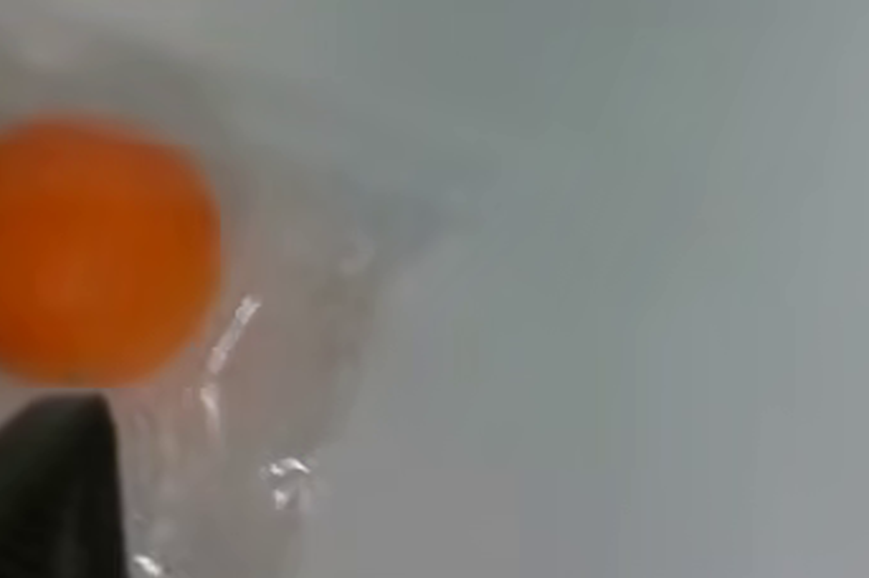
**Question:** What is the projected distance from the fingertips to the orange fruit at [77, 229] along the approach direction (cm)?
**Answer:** That'd be 27.5 cm.

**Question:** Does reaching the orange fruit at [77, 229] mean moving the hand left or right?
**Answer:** I'd say left.

